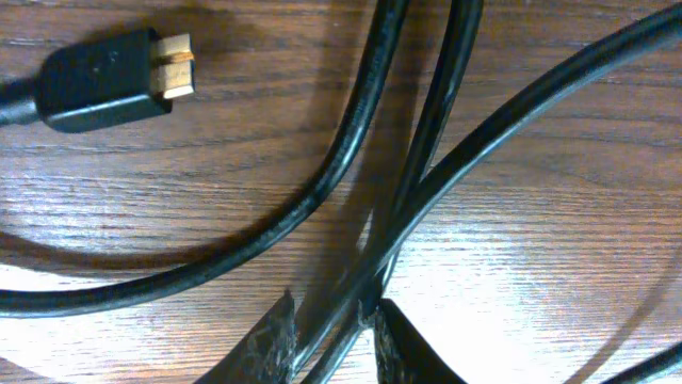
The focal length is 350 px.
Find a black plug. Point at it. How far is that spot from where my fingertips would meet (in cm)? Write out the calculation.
Where the fingertips would meet: pixel (338, 315), depth ≈ 9.5 cm
Black plug: pixel (110, 81), depth ≈ 6.3 cm
Ahead = object depth − fingertip depth = 6.3 − 9.5 = -3.2 cm
Right of the fingertips ≈ -4.2 cm
Down from the fingertips ≈ -5.4 cm
Straight-line distance = √(ahead² + right² + down²) = √((-3.2)² + (-4.2)² + (-5.4)²) = 7.6 cm
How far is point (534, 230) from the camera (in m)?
0.102
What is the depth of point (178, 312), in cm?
9.2
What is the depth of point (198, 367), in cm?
10.0
